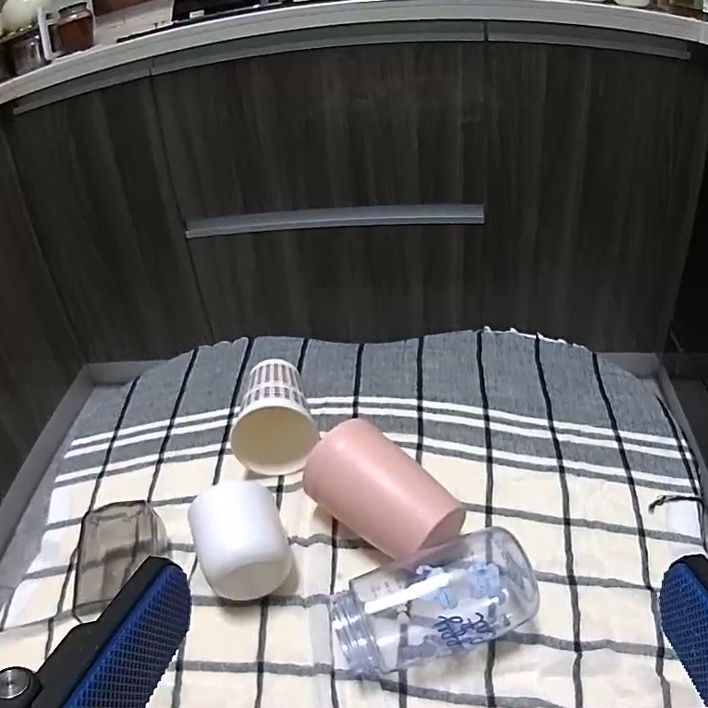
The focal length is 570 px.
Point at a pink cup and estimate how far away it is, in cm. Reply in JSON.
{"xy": [361, 479], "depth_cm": 38.7}
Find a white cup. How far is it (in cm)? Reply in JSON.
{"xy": [238, 532], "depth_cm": 35.4}
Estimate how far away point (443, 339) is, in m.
0.604
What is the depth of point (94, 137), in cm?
88.1
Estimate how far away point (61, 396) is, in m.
1.155
